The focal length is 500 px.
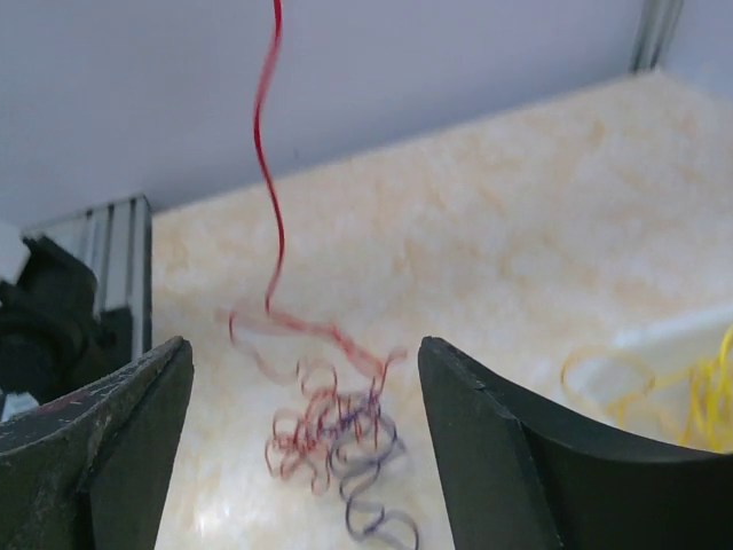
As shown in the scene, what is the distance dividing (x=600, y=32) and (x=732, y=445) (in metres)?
0.577

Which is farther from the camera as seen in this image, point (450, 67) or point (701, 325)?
point (450, 67)

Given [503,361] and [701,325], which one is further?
[503,361]

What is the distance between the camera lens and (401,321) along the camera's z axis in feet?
1.453

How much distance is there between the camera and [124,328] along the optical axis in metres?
0.462

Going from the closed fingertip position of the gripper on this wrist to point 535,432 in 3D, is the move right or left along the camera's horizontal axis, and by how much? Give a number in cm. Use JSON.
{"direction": "right", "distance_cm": 4.4}

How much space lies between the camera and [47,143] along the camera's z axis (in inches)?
21.90

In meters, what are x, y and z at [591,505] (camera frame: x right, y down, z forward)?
(0.027, 0.027, 0.061)

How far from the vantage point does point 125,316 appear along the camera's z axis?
0.473m

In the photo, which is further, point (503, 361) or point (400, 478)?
point (503, 361)

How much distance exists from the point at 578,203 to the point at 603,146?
0.115 m

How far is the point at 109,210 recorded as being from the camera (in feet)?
2.028

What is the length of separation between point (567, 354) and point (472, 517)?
328mm

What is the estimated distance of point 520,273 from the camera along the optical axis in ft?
1.534

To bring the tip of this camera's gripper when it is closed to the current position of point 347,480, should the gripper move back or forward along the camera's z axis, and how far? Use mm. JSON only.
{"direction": "forward", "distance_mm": 199}

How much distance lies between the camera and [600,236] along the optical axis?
0.489 m

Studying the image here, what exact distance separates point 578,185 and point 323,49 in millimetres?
331

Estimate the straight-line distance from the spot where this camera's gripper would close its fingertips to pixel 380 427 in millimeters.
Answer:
245

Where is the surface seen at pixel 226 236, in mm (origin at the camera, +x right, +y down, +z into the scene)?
(-161, -44, 556)

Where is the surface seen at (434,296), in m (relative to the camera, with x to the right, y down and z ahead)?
(0.061, 0.019, 0.459)

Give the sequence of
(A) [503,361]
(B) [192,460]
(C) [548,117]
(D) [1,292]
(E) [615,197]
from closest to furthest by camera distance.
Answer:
1. (D) [1,292]
2. (B) [192,460]
3. (A) [503,361]
4. (E) [615,197]
5. (C) [548,117]

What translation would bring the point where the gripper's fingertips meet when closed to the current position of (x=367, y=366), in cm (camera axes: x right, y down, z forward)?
(1.7, 5.4, 26.6)

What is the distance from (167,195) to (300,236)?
233 mm

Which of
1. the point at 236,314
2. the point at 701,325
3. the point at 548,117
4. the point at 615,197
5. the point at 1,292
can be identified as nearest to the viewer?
the point at 1,292

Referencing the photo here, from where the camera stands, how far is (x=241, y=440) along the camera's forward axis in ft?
1.233

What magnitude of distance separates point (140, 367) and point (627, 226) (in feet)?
1.618

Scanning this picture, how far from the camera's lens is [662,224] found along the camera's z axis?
0.493 m
